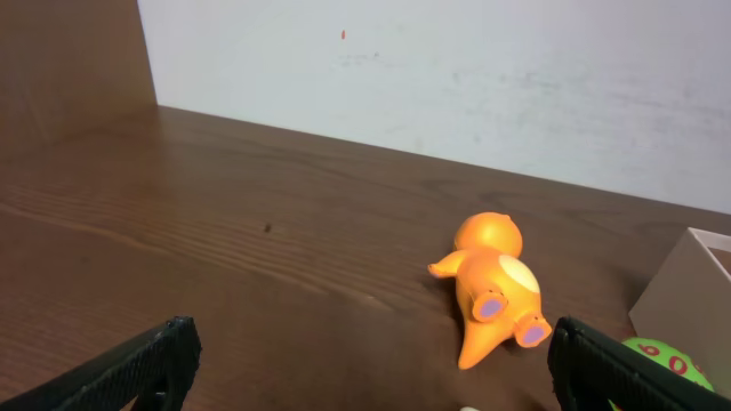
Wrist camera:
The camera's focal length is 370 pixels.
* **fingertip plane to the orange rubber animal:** 14 cm
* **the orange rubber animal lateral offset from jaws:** right by 9 cm
